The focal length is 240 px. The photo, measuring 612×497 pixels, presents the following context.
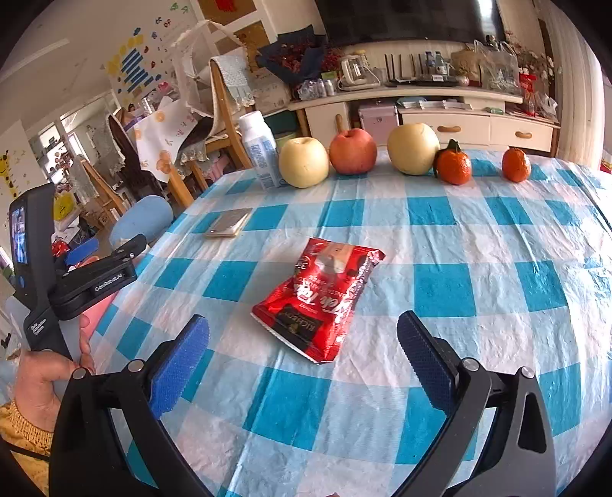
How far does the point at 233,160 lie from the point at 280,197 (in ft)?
5.818

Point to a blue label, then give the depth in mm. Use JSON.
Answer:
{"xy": [260, 151], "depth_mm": 347}

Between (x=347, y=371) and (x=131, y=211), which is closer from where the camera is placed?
(x=347, y=371)

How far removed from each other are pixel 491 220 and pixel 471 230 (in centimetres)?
3.7

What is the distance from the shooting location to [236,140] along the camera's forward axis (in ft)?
4.090

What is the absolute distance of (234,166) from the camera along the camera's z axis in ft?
6.246

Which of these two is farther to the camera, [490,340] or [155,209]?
[155,209]

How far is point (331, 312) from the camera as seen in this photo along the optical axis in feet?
0.577

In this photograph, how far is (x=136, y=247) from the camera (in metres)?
0.191

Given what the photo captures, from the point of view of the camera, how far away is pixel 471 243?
0.195m

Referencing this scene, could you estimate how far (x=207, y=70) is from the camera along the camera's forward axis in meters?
1.111

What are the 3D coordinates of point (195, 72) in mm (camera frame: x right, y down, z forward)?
(-713, -1179, 1104)

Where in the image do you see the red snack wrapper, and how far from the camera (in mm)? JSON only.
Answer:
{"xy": [321, 298], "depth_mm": 187}

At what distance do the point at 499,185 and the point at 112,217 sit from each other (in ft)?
7.951

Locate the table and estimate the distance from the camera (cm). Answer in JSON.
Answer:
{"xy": [440, 283], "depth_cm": 17.9}

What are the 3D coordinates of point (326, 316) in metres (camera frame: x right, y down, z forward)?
(0.018, 0.051, 0.176)

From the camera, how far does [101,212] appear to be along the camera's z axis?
99.52 inches

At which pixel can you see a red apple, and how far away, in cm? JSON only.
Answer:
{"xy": [353, 151], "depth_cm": 31.7}

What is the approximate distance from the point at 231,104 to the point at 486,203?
4.465ft

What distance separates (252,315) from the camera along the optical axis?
0.653 feet

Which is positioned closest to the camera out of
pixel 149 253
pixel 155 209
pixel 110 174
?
pixel 149 253
